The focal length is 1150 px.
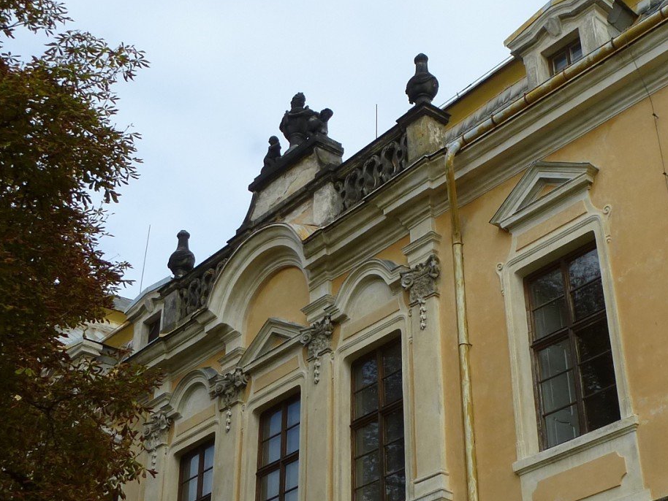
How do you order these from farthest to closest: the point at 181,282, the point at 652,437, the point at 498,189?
the point at 181,282 → the point at 498,189 → the point at 652,437

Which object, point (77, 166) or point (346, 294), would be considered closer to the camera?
point (77, 166)

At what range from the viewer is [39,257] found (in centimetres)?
1016

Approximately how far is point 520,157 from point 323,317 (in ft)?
10.4

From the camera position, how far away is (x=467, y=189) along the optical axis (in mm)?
12322

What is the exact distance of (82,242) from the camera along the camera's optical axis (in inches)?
413

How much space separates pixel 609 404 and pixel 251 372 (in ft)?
18.4

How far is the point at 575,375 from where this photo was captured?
10435mm

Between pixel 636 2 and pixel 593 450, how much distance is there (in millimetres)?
5574

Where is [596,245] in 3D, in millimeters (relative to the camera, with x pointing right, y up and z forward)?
(2481, 51, 10628)

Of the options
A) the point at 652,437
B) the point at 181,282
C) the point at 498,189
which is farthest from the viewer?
the point at 181,282

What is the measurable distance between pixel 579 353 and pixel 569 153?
2093 mm

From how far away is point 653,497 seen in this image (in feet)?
30.0

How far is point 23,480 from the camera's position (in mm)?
9889

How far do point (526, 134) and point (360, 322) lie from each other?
298 cm

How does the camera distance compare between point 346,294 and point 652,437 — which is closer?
point 652,437

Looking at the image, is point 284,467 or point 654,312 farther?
point 284,467

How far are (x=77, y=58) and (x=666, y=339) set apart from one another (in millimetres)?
5774

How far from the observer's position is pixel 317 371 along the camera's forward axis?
13278 mm

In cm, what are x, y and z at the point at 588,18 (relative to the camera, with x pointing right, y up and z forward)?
(272, 249, 1199)

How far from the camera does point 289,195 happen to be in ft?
49.6

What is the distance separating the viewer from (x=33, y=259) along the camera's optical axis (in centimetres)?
1017

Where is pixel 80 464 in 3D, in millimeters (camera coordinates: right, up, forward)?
(-2160, -1840, 10237)
